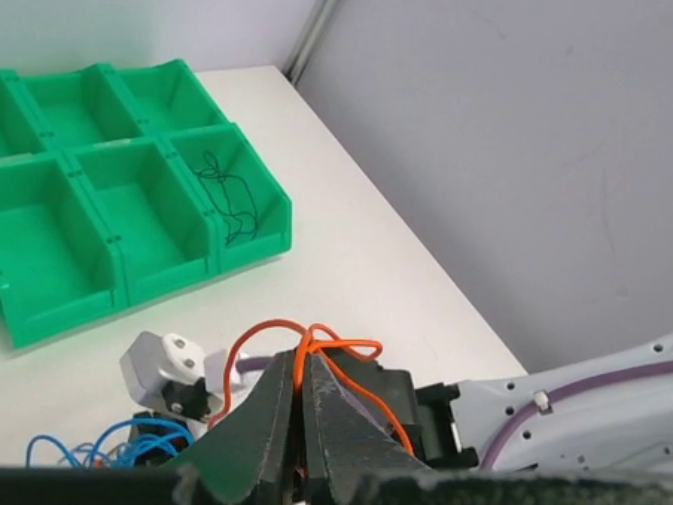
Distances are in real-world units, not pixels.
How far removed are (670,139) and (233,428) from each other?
0.790 meters

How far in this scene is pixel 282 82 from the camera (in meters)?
1.047

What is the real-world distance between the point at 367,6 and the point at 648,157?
488 millimetres

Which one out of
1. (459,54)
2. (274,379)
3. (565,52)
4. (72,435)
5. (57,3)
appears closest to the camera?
(274,379)

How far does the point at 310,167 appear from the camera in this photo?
3.095 feet

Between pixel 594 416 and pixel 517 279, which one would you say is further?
pixel 517 279

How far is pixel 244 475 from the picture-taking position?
0.233 ft

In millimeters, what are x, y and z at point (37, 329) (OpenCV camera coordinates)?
(-287, 74, 541)

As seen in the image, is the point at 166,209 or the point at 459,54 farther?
the point at 459,54

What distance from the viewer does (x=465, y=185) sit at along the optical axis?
94.1cm

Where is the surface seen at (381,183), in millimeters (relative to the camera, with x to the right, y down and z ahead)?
(78, -119, 1049)

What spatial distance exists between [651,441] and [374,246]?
56.0cm

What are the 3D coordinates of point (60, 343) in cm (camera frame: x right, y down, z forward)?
(-28.4, 9.3, 57.9)

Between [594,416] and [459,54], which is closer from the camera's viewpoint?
[594,416]

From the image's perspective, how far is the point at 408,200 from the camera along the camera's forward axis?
101.8 cm

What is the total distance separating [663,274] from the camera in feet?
2.569

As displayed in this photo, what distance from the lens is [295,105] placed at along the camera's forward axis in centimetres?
102.4

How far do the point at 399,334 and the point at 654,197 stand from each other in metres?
0.368

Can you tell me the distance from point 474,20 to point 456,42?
0.039 m

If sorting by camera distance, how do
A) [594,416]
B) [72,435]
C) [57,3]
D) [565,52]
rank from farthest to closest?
[565,52] > [57,3] > [72,435] > [594,416]

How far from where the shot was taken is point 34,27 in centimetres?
70.4

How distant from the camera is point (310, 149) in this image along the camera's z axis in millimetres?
970

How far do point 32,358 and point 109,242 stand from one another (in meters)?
0.138
